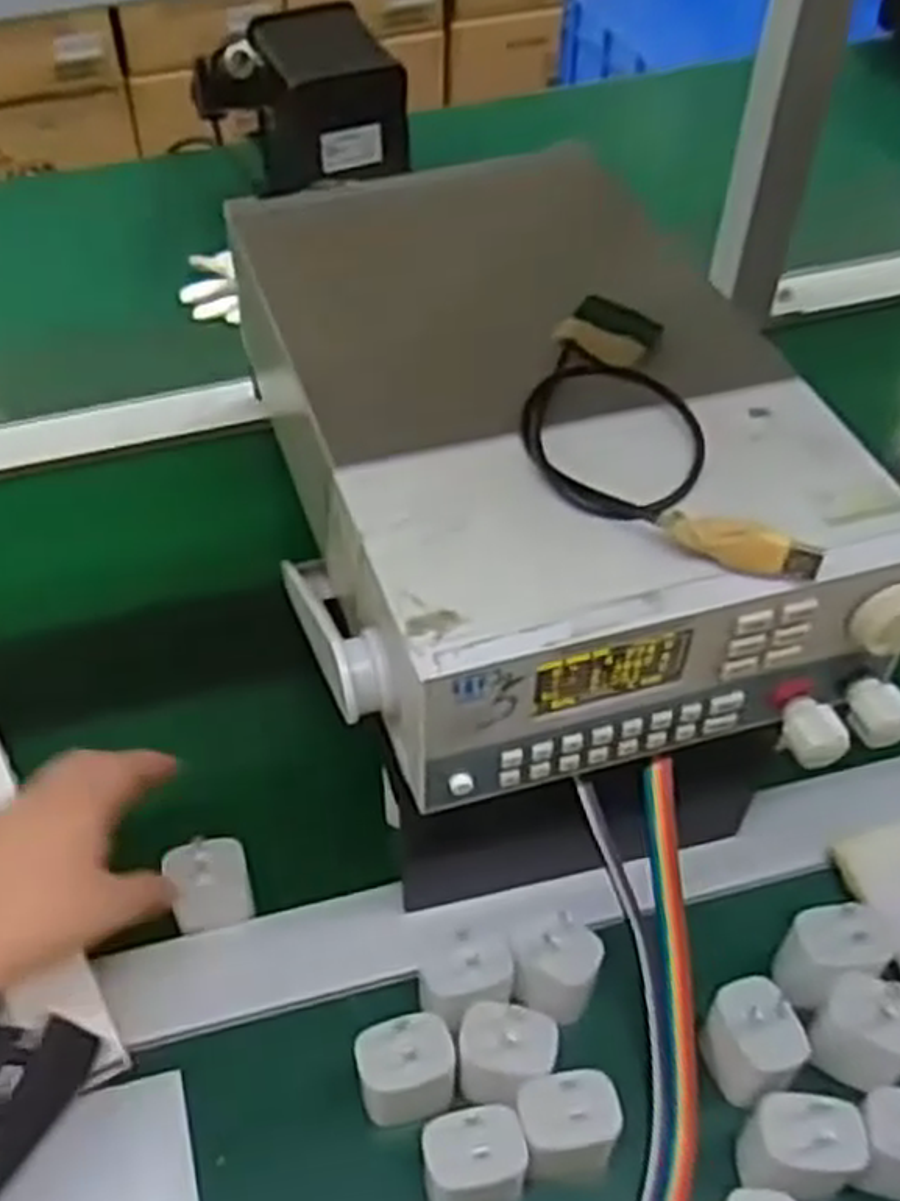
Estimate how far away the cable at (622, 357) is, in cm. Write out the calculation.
Endpoints: (591, 296), (799, 581)
Physical size ≈ 14.6 cm
Size in the image = sqrt((799 - 591)^2 + (581 - 296)^2) = 353 px
Focal length ≈ 1100 px
Depth = focal length * physical size / size in the image = 1100 * 14.6 / 353 = 45.5 cm
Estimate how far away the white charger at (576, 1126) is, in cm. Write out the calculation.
Endpoints: (570, 1069), (570, 1184)
Physical size ≈ 4.8 cm
Size in the image = 1184 - 1069 = 115 px
Depth = focal length * physical size / size in the image = 1100 * 4.8 / 115 = 45.9 cm
